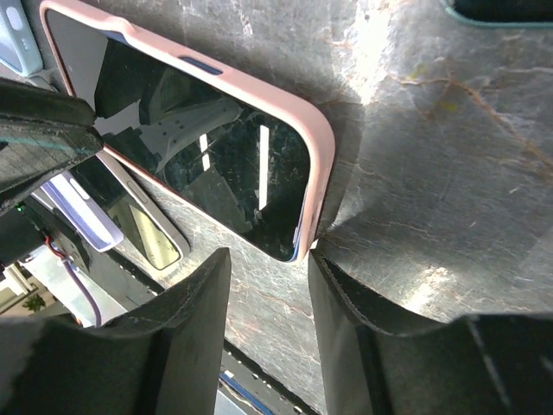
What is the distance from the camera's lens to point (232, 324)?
25.8 centimetres

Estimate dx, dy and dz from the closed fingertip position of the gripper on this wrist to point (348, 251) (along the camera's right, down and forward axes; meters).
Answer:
(0.032, -0.003, -0.012)

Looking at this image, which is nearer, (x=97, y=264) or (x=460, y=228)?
(x=460, y=228)

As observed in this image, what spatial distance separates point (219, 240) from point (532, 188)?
150 millimetres

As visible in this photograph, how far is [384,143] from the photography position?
0.333 feet

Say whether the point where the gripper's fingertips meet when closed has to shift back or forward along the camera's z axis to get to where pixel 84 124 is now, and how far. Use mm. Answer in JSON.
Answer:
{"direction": "forward", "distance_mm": 21}

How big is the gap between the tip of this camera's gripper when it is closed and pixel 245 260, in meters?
0.045

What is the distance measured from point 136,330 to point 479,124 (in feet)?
0.299

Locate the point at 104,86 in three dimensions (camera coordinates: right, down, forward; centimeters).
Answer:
(-7.8, -5.6, 15.3)

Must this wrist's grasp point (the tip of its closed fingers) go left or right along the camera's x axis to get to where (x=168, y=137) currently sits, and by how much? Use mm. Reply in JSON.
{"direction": "left", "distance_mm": 44}

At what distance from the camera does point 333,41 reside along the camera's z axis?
3.68 inches

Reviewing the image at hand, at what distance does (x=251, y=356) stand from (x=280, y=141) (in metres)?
0.219

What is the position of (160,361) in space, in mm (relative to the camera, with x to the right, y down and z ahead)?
(-20, 26, 57)

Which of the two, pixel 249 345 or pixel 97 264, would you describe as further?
pixel 97 264

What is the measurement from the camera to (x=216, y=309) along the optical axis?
109mm

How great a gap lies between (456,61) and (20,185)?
0.172m

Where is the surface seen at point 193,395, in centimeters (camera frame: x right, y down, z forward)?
(-1.9, 4.4, 8.0)

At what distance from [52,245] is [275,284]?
16.14 inches

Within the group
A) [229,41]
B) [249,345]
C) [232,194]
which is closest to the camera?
[229,41]

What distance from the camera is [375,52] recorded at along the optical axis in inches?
3.49

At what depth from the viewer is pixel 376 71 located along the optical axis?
0.299 ft

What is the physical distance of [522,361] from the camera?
32 millimetres

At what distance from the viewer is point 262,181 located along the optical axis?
124 mm

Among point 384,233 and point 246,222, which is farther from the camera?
point 246,222

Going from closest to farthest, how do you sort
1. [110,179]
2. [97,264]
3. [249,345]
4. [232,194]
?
[232,194], [110,179], [249,345], [97,264]

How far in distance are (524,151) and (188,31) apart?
0.113 m

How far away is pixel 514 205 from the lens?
89mm
